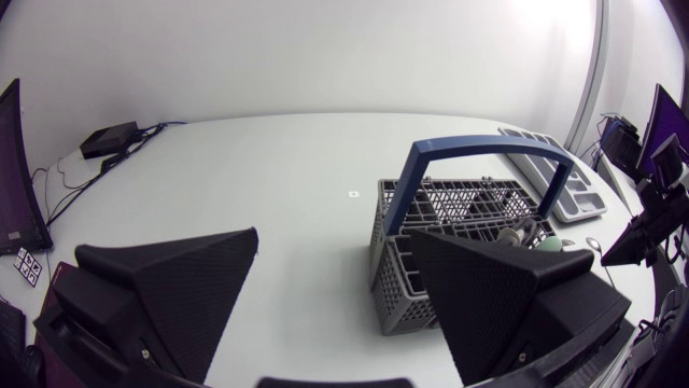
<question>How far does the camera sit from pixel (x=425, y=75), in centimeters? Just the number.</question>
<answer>69.8</answer>
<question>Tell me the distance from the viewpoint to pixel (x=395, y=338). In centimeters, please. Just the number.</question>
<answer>23.3</answer>
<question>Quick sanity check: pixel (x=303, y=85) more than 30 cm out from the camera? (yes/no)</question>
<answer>Yes</answer>
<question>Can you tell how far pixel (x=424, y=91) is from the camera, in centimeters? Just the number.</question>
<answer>72.9</answer>
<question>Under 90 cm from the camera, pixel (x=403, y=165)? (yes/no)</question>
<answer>Yes</answer>
